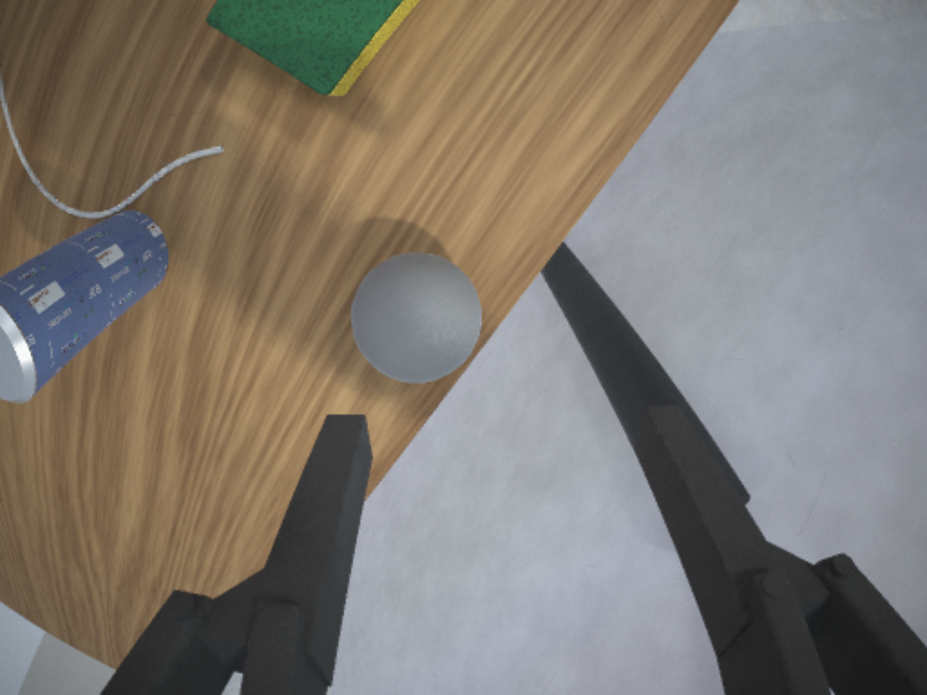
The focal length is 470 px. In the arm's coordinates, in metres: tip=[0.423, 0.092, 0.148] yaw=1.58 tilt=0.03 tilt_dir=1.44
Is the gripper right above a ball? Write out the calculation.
Ball: pixel (415, 317)
Where the gripper would land: (467, 229)
Error right in the image ≈ -0.026 m
Error up in the image ≈ -0.023 m
Image right, in the arm's axes = (cos(yaw), sin(yaw)) = (cos(1.58), sin(1.58)) = (-0.009, 1.000)
Image up, in the arm's axes = (-sin(yaw), cos(yaw)) = (-1.000, -0.009)
Move = error right × image right + error up × image up = -0.026 × (-0.009, 1.000) + (-0.023) × (-1.000, -0.009) = (0.023, -0.026) m
Goal = tip + move = (0.423, 0.092) + (0.023, -0.026) = (0.446, 0.066) m
Length of the move = √(0.023² + (-0.026)²) = 0.035 m
Lined up (within 0.02 m)? 0.035 ≥ 0.02, so no
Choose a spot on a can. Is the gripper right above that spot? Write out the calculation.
Can: pixel (73, 297)
Where the gripper would land: (467, 229)
Error right in the image ≈ -0.180 m
Error up in the image ≈ 0.010 m (measured in the arm's xy plane; from this camera angle, the point appears below the landing spot)
Image right, in the arm's axes = (cos(yaw), sin(yaw)) = (cos(1.58), sin(1.58)) = (-0.009, 1.000)
Image up, in the arm's axes = (-sin(yaw), cos(yaw)) = (-1.000, -0.009)
Move = error right × image right + error up × image up = -0.180 × (-0.009, 1.000) + 0.010 × (-1.000, -0.009) = (-0.008, -0.180) m
Goal = tip + move = (0.423, 0.092) + (-0.008, -0.180) = (0.415, -0.088) m
Length of the move = √((-0.008)² + (-0.180)²) = 0.180 m
Lined up (within 0.02 m)? 0.180 ≥ 0.02, so no
